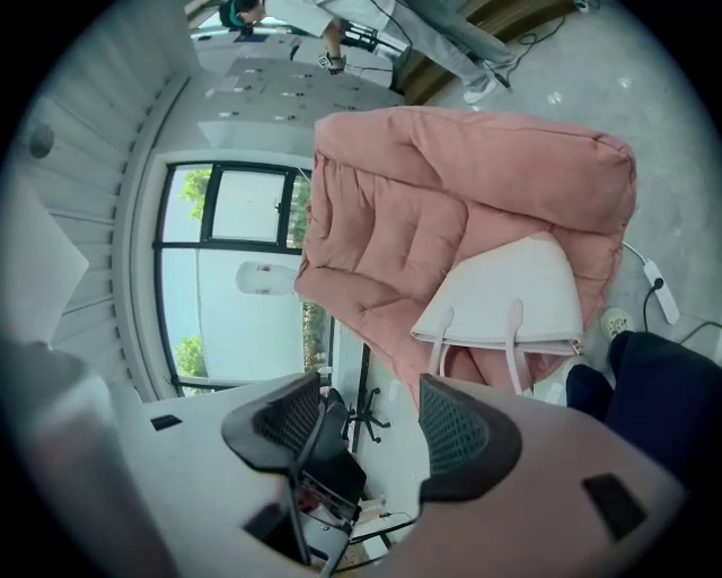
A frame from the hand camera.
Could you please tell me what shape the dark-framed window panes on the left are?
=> The window panes are roughly rectangular.
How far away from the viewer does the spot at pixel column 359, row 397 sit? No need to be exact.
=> 211 cm.
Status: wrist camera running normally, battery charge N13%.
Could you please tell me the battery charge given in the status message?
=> The battery charge is N13%.
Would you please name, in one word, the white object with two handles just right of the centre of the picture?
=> Bag
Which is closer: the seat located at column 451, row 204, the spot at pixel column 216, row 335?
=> The seat located at column 451, row 204.
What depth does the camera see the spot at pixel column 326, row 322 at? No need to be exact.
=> 219 cm.
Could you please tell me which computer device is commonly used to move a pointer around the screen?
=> A mouse
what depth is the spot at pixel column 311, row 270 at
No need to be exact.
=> 66 cm.
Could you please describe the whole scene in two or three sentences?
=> A wide fisheye view shows an indoor room with a pink padded seat holding a white handbag, and black gripper fingers at the bottom edge. A dark-framed window with greenery outside is on the left, and people are partly visible at the top and right. A white power strip and some cables lie on the grey floor.
